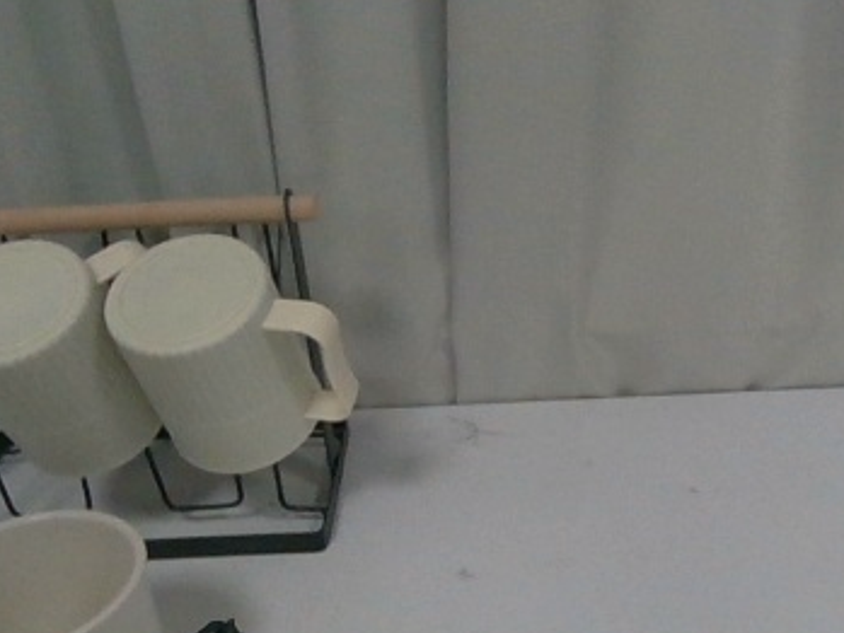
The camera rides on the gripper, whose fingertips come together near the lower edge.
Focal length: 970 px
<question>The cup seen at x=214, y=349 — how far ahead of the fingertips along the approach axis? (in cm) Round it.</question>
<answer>30 centimetres.</answer>
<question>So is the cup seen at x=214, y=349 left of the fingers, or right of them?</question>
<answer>Left.</answer>
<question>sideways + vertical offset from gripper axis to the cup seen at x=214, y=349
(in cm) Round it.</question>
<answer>14 centimetres left; 12 centimetres down.</answer>
